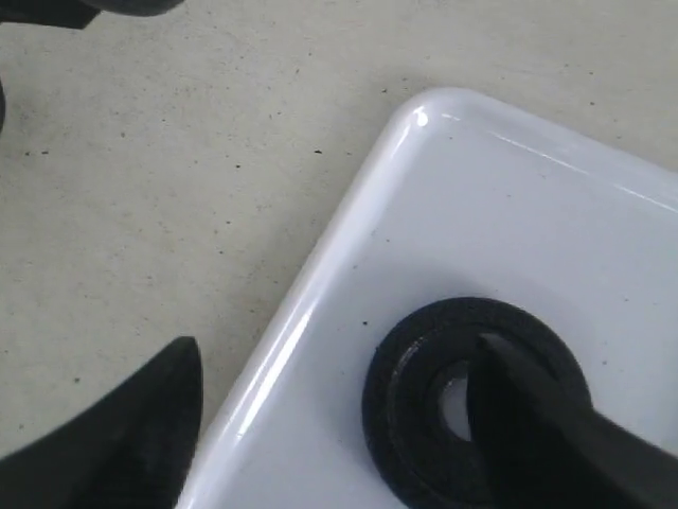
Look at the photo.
Question: What is the remaining forward travel for the fingers to reach the white tray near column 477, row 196? Measure in mm. A rough figure will do.
Answer: 145 mm

Question: Looking at the image, how far left or right of the fingertips is the white tray? Measure in mm. A rough figure will do.
Answer: 71 mm right

